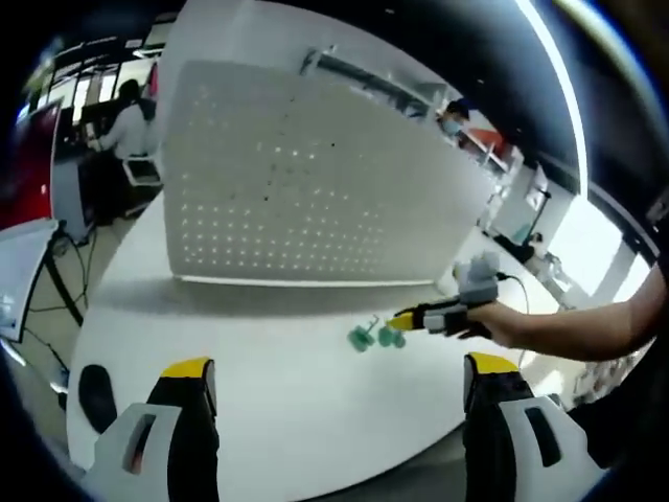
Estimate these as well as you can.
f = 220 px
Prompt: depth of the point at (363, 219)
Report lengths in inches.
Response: About 16.0 inches

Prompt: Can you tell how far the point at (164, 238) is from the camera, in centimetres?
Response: About 41.1 centimetres

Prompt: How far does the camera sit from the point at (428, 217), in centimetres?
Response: About 46.3 centimetres

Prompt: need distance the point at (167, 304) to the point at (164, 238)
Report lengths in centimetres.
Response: About 20.7 centimetres

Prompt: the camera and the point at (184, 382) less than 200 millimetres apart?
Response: Yes

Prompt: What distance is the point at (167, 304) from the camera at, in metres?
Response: About 0.296 metres

